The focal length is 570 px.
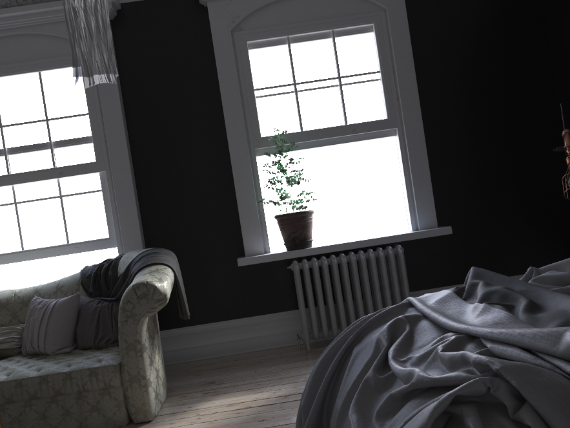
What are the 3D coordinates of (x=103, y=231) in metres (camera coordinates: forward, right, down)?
(5.38, -1.72, 0.16)

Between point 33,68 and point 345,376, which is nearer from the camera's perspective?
point 345,376

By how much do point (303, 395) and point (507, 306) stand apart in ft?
3.72

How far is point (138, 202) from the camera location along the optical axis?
5.42 metres

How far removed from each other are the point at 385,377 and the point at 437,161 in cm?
379

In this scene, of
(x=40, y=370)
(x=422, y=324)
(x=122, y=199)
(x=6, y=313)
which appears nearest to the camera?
(x=422, y=324)

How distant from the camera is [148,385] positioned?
3.79 m

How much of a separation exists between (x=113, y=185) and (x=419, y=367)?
154 inches

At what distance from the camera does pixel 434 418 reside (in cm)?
155

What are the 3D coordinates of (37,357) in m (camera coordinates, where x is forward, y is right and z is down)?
(4.33, -1.91, 1.10)

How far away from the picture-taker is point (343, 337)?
292 cm

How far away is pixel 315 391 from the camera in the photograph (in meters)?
2.85

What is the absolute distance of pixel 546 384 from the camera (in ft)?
4.90

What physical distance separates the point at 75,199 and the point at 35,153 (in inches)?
21.8

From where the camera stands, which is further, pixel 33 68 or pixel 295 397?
pixel 33 68

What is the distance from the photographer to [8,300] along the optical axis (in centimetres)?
473

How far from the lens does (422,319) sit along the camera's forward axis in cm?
256

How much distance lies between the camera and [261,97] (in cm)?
544

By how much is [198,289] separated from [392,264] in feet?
6.03

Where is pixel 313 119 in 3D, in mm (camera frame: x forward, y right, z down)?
(5460, 268, -895)

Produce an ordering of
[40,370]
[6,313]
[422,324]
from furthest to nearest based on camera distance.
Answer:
[6,313]
[40,370]
[422,324]

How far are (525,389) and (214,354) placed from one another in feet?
13.9

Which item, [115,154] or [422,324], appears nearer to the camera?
[422,324]
